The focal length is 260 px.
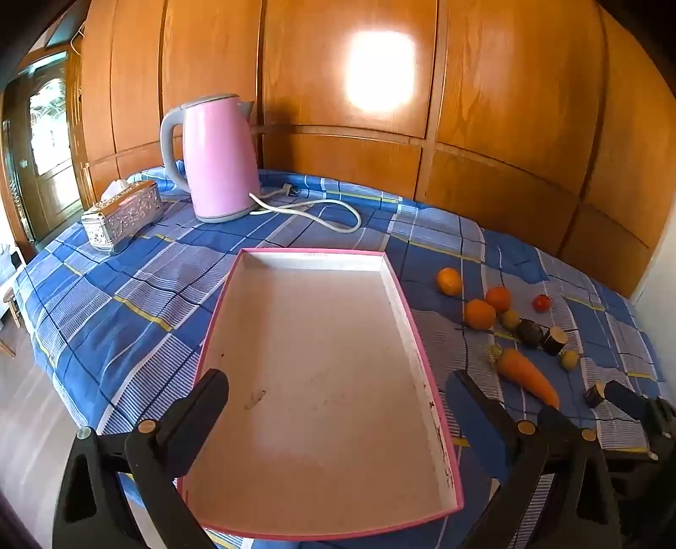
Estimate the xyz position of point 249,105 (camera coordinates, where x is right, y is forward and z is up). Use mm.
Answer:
(-151, 350, 331)

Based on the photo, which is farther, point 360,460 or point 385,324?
point 385,324

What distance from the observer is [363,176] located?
0.520 metres

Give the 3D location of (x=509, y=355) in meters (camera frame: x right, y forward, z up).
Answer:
(0.183, 0.224, -0.065)

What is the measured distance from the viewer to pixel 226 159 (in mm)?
380

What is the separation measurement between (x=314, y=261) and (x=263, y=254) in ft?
0.214

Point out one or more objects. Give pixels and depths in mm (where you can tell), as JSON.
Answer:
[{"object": "shallow pink-rimmed tray", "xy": [395, 288], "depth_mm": 285}, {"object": "white cord", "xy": [320, 211]}, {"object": "wooden panelled wall", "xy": [423, 126], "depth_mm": 415}, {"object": "pink kettle", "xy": [219, 161], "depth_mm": 375}, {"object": "silver tissue box", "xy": [123, 215], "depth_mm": 362}]

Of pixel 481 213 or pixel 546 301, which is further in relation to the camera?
pixel 481 213

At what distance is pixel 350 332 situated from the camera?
0.261m

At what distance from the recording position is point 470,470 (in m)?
0.154

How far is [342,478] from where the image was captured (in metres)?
0.153

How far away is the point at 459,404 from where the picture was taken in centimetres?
8.8

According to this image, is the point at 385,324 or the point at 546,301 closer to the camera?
the point at 385,324

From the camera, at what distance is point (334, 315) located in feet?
0.911

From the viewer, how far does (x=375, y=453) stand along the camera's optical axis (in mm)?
169

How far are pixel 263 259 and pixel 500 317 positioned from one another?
323 mm

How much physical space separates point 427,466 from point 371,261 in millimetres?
247

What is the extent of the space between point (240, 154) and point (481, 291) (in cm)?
45.9
